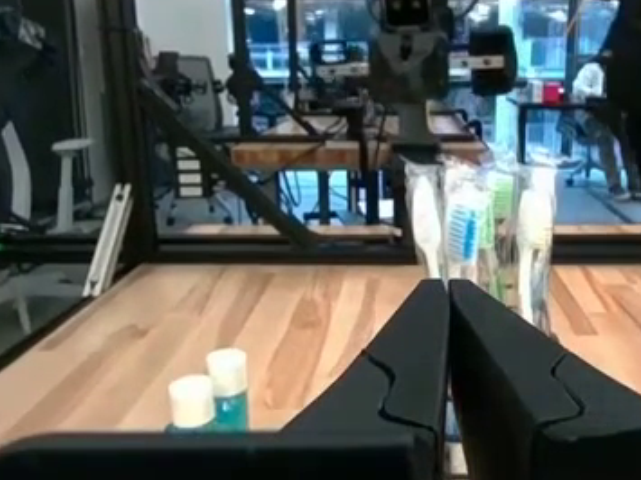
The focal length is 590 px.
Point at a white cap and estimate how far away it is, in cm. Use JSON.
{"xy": [230, 358], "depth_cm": 34.2}
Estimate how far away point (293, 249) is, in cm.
76.8
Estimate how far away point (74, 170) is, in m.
2.37
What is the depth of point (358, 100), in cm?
168.9
